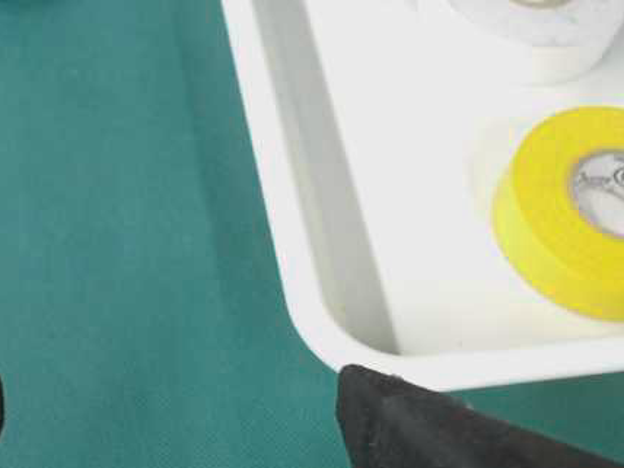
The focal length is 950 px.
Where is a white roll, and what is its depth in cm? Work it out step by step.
Position in the image: (527, 43)
Endpoints: (429, 42), (613, 42)
Size in pixels = 613 − 429 = 184 px
Physical size ≈ 6.5 cm
Distance from the camera = focal length × physical size ÷ size in pixels = 950 × 6.5 ÷ 184 = 33.6 cm
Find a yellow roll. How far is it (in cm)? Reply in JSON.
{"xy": [585, 156], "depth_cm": 31.4}
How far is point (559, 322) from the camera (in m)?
0.30
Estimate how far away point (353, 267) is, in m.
0.31
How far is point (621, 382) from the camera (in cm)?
29.8
